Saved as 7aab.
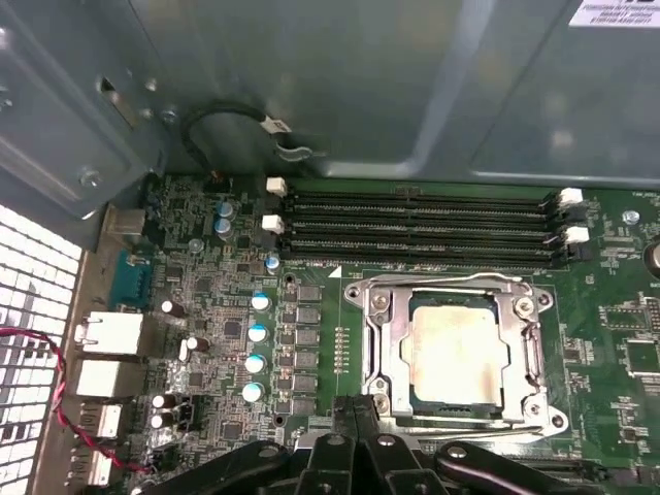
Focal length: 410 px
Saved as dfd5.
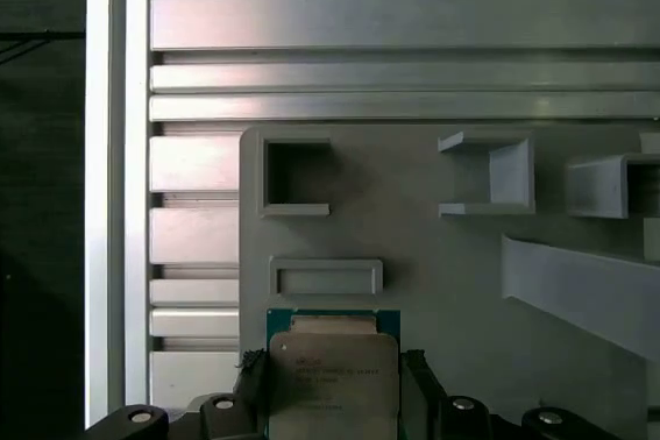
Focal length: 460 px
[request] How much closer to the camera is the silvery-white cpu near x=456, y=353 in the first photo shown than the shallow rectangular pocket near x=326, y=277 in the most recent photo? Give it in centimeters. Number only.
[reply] 5
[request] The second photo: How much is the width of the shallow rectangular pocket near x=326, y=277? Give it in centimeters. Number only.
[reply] 2
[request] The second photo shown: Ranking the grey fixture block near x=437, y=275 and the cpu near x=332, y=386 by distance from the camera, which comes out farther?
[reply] grey fixture block
